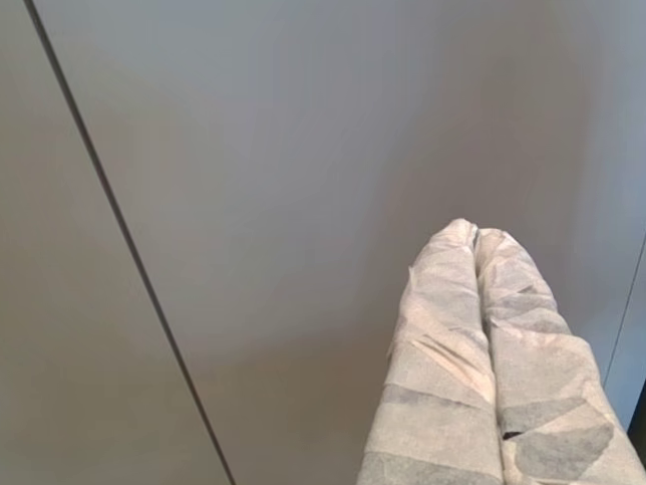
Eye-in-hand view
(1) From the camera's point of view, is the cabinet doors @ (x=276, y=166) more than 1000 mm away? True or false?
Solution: False.
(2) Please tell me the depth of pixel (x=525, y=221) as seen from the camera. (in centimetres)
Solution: 57 cm.
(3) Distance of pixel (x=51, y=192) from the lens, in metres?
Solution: 0.44 m.
